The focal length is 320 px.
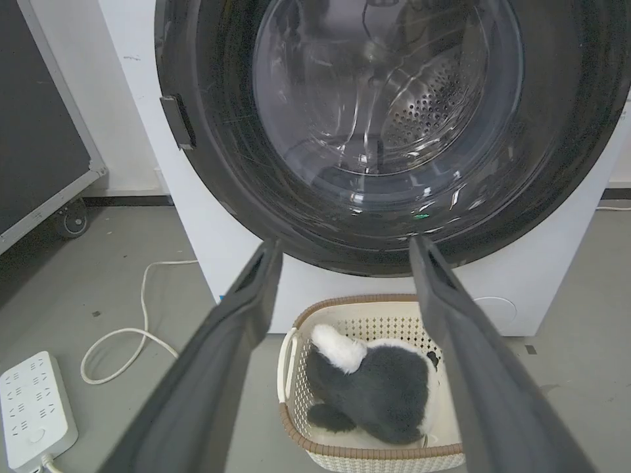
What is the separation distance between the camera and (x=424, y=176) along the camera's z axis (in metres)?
0.433

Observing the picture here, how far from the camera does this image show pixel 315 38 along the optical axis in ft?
1.166

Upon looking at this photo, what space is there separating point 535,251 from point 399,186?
23.1cm

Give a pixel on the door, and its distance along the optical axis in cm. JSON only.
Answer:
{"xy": [390, 112], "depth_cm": 39.8}

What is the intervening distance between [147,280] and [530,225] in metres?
0.888

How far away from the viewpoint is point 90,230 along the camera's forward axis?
45.11 inches

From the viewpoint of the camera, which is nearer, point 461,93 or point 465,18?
point 465,18

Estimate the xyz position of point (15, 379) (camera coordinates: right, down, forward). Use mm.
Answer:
(-588, 281, 674)

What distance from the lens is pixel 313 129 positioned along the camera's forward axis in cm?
42.3

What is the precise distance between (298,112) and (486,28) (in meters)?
0.234

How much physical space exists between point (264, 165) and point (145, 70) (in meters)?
0.169

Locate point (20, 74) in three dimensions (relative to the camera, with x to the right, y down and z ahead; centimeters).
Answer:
(-76.2, -42.0, 86.8)

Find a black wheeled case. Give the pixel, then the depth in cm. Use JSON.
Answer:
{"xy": [2, 131], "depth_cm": 83.8}

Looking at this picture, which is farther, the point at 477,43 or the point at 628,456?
the point at 628,456

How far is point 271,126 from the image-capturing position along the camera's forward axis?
415mm

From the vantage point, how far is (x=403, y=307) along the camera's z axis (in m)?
0.538

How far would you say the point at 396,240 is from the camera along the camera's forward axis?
42.2cm

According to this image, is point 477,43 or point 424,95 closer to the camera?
point 477,43

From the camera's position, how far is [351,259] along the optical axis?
0.448 m
